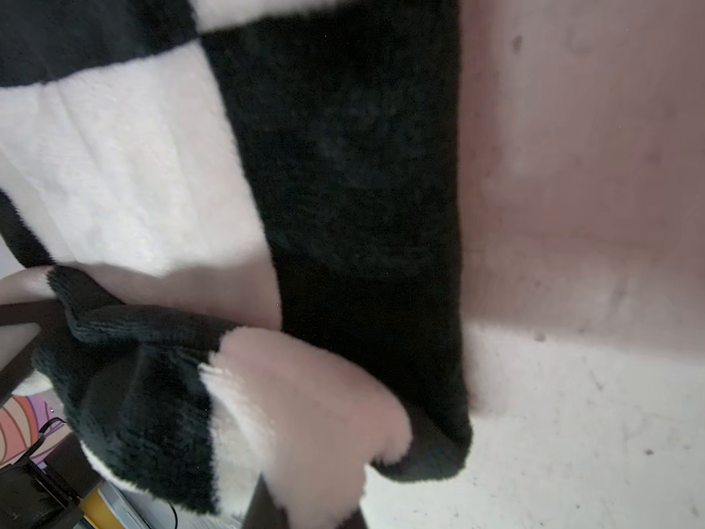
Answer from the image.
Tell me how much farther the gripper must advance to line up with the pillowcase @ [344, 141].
0.017 metres
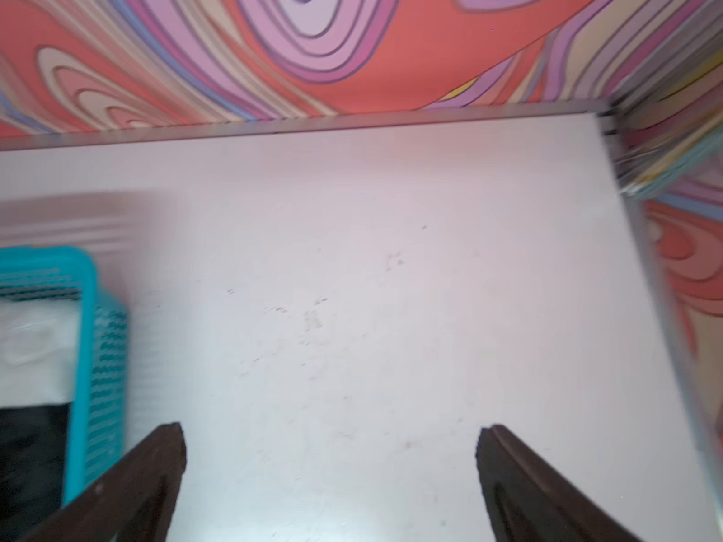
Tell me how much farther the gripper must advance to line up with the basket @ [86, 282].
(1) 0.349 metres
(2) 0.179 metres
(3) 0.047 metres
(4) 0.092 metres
(2) 0.179 metres
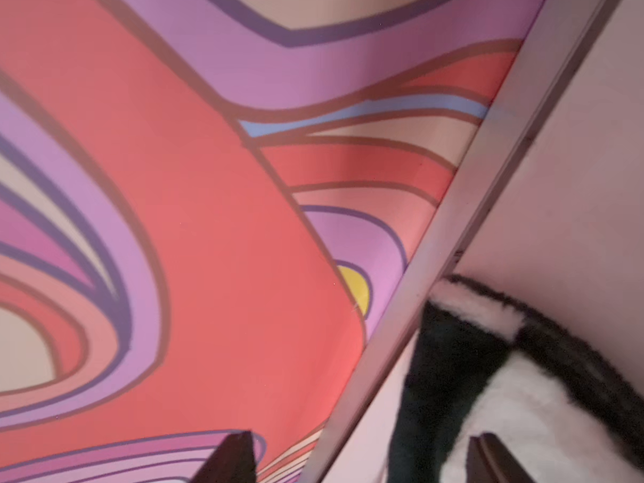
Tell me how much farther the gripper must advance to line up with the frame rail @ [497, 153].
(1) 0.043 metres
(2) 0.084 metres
(2) 0.084 metres
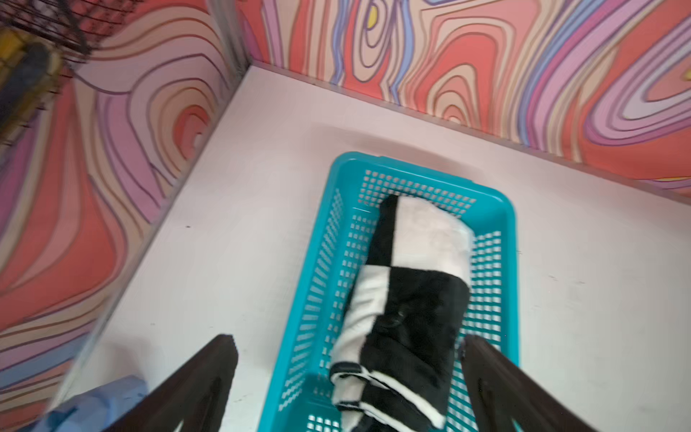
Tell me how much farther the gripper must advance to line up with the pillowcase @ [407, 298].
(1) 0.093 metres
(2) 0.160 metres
(2) 0.160 metres
